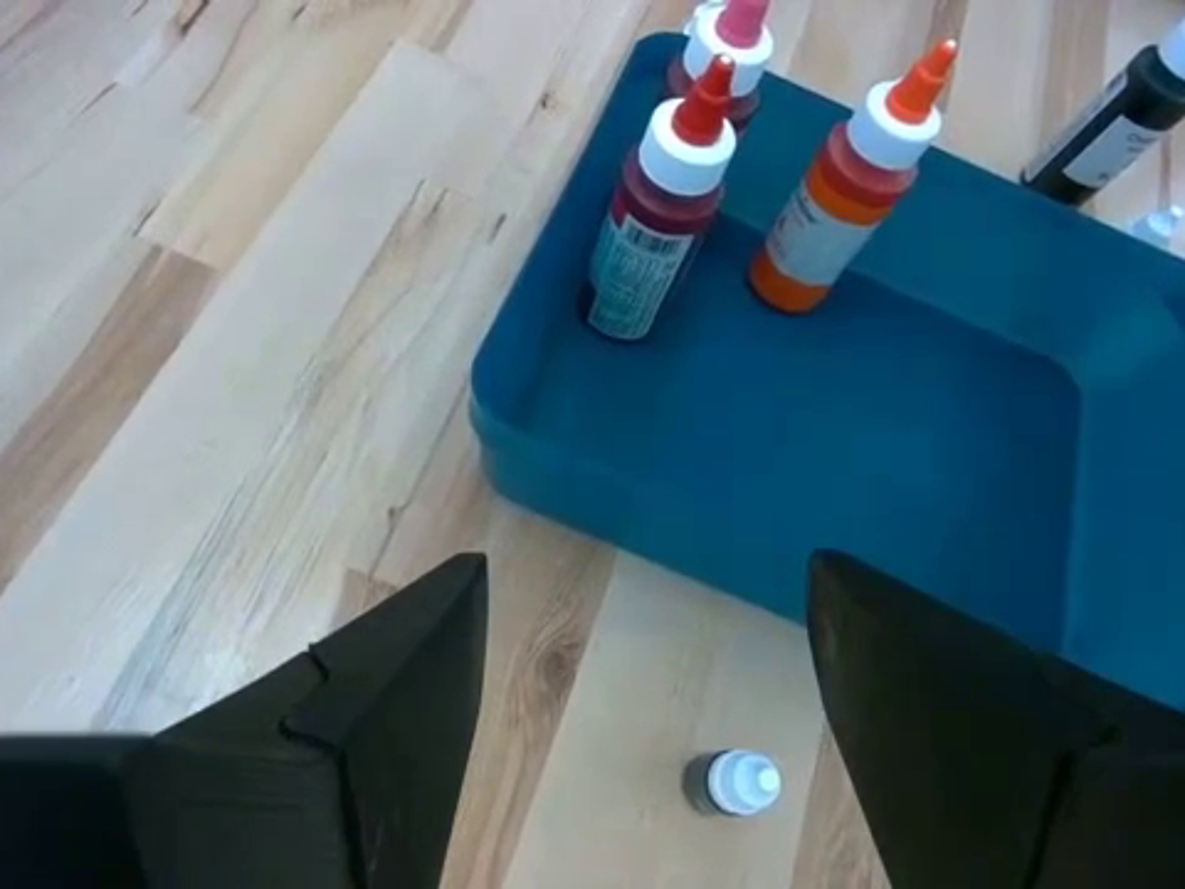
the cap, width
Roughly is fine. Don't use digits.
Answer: two centimetres
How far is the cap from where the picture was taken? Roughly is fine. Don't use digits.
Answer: twenty-three centimetres
